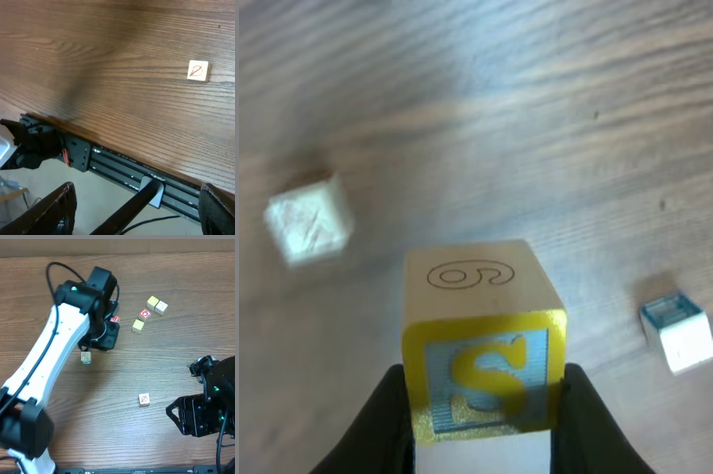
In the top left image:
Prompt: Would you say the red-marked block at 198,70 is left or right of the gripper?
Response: right

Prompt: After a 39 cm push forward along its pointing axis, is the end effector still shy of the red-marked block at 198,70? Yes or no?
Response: No.

